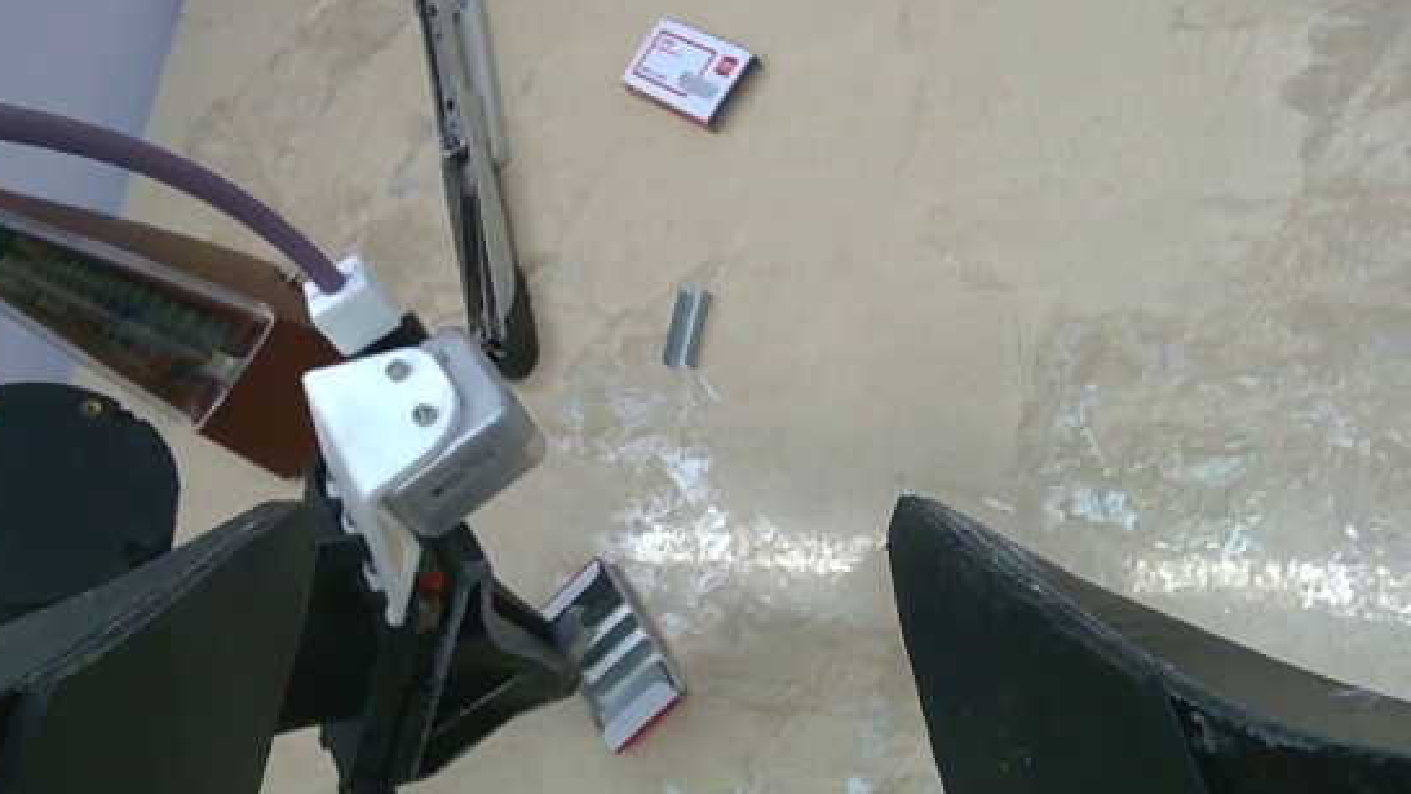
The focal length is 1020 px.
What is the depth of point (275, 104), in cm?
73.4
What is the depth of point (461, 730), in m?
0.342
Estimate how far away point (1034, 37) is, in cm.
40.6
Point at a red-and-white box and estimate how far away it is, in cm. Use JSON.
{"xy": [691, 73], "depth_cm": 49.2}
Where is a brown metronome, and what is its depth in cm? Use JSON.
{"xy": [189, 321], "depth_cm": 51.5}
